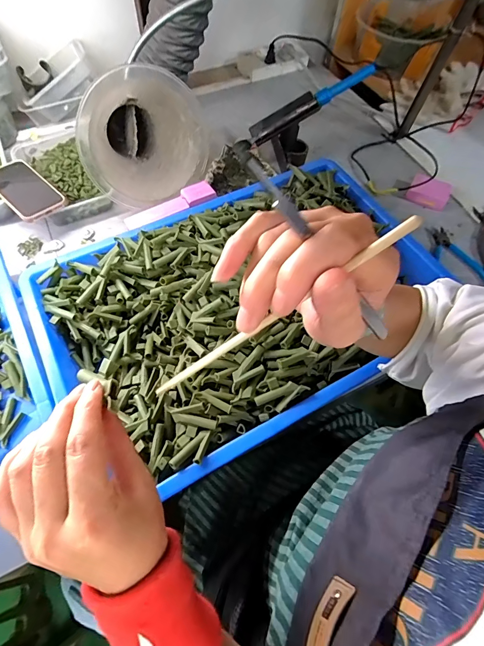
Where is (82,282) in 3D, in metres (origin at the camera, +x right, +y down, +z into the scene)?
(-0.230, -0.058, 0.487)

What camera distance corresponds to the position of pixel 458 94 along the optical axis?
75.0 cm

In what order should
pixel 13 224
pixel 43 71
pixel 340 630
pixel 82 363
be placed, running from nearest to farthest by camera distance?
pixel 340 630 → pixel 82 363 → pixel 13 224 → pixel 43 71

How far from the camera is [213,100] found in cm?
81.5

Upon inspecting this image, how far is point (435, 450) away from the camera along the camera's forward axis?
247mm

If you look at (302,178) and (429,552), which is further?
(302,178)

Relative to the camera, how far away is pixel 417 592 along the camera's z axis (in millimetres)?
207

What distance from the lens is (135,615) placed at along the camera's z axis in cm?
21.0

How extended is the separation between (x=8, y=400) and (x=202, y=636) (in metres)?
0.393

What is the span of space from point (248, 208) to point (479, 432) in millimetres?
427

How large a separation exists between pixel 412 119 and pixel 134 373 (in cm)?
76.6

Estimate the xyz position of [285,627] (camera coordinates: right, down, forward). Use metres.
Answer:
(0.033, 0.232, 0.258)

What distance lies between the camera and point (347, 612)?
21.9cm

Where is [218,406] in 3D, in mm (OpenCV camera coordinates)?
(-27, 98, 399)

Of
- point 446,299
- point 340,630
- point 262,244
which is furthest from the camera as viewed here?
point 446,299

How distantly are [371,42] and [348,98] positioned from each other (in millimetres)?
151

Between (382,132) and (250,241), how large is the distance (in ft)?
2.635

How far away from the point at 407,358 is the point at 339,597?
0.230 meters

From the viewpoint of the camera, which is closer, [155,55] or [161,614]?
[161,614]

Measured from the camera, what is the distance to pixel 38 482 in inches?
7.49

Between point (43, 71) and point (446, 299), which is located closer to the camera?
point (446, 299)

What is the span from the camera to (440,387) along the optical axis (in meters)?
0.337

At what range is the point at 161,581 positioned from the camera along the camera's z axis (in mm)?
220
